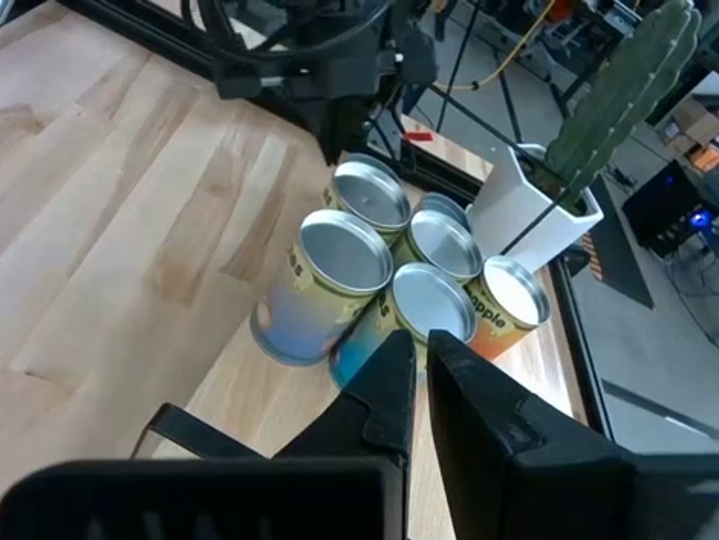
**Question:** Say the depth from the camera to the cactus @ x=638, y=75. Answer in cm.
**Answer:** 47 centimetres.

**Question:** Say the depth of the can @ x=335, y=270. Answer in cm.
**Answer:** 31 centimetres.

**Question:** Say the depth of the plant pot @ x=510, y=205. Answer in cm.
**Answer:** 57 centimetres.

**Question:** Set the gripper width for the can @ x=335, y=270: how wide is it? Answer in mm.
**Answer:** 58 millimetres.

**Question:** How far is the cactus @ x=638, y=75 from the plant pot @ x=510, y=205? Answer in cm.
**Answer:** 18 centimetres.

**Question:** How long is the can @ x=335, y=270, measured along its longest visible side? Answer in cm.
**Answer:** 11 centimetres.

